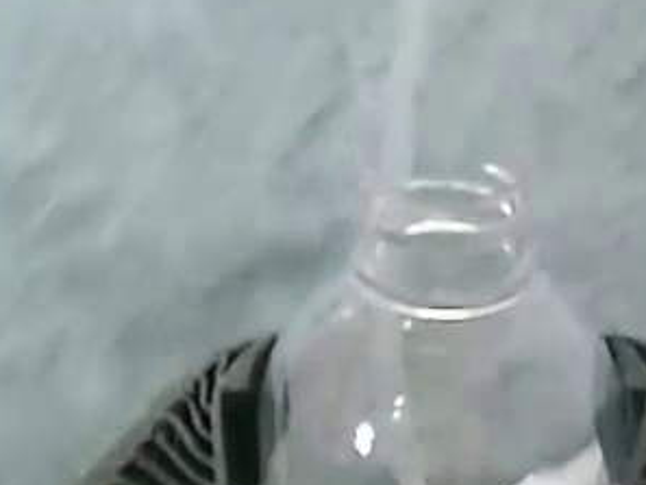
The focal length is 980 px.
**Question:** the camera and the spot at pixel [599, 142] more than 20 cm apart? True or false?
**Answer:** True.

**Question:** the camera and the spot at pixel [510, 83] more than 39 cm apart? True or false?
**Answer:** False.

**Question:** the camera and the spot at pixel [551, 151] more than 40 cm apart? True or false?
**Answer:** False.

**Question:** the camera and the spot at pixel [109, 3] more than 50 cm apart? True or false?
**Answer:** False.

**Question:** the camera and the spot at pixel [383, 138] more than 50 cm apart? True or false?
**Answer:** False.

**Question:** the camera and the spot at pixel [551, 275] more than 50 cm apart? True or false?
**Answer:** False.

